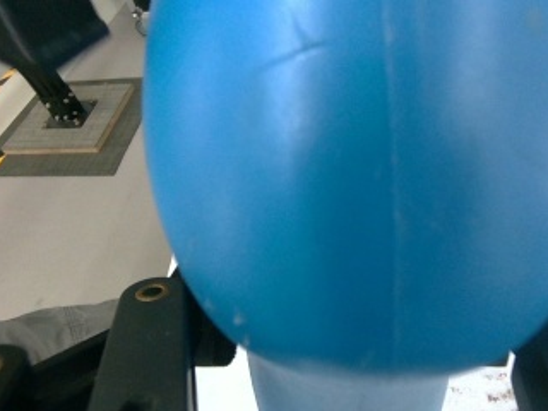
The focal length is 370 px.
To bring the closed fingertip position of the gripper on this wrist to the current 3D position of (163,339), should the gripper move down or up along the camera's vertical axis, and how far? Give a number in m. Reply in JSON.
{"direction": "down", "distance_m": 0.016}

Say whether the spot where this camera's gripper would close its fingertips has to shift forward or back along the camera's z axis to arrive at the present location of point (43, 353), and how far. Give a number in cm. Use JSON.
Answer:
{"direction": "forward", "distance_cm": 28.2}

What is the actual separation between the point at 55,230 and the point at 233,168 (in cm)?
149.0

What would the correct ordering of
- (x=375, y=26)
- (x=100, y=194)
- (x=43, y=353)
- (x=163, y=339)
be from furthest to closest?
(x=100, y=194), (x=43, y=353), (x=163, y=339), (x=375, y=26)

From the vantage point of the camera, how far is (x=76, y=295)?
1.16m

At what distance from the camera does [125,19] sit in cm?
231.8

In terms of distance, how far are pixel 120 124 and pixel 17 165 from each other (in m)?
0.43

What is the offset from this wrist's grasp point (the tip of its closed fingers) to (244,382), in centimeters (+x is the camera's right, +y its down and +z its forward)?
(-3.6, 11.0, 13.4)

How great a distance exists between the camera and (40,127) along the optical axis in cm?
172.2

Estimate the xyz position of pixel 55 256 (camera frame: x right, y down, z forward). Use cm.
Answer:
(-71.0, 16.5, 126.5)

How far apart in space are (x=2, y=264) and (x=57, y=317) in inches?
42.43

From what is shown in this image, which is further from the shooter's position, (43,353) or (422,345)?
(43,353)

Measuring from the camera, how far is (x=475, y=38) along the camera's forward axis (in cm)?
4.1

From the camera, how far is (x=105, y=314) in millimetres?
421

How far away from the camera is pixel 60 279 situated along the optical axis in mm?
1204

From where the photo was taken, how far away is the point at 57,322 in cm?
41.9

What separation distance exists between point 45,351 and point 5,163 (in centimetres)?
154.2

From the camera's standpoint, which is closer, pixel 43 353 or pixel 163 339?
pixel 163 339

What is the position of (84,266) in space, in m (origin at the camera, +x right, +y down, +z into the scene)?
(-0.595, 0.192, 1.218)

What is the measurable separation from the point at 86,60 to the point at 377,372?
2385mm

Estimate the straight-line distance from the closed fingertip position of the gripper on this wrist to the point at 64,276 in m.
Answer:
1.30

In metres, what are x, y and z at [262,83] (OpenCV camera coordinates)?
(-0.001, -0.015, 0.045)

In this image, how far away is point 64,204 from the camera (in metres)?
1.41

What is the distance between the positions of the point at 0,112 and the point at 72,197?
909mm

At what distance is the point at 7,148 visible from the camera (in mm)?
1670

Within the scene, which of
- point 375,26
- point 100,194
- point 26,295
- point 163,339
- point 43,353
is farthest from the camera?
point 100,194

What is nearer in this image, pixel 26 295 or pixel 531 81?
pixel 531 81
